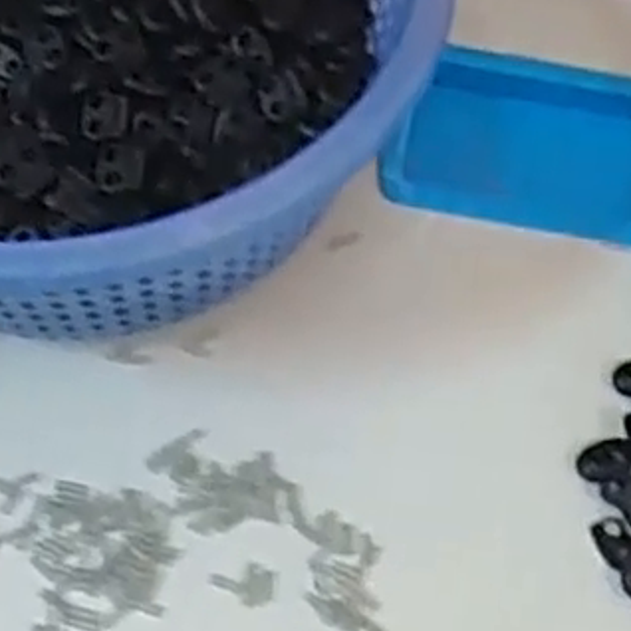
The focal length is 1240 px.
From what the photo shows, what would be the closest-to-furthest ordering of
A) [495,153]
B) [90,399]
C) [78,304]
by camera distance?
[78,304] < [90,399] < [495,153]

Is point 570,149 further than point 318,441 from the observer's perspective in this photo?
Yes

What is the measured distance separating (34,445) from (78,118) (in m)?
0.123

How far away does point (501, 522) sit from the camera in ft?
1.420

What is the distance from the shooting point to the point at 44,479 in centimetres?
44.2

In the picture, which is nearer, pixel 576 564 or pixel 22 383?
pixel 576 564

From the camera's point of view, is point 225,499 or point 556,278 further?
point 556,278

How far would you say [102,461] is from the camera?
44.8 centimetres

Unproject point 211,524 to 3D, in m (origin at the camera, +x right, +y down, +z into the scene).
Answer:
(-0.037, 0.073, 0.433)

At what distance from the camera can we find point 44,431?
45.4cm

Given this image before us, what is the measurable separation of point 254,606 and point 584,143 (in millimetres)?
252

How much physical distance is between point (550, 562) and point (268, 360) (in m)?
0.127

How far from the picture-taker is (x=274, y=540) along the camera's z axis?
430 millimetres

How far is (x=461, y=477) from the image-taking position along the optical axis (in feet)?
1.453

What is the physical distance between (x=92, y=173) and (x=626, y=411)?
0.211 meters

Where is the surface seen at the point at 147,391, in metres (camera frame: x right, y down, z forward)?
(-0.063, 0.029, 0.465)

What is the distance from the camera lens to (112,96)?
18.24 inches

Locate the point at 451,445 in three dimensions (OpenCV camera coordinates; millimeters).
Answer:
(49, 47, 450)

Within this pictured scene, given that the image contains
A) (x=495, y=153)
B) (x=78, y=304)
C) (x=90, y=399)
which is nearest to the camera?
(x=78, y=304)

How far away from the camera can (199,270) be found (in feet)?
1.395

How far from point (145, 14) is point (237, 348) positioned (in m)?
0.137

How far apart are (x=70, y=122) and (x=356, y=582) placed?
0.199 meters

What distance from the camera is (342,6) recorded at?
19.40 inches
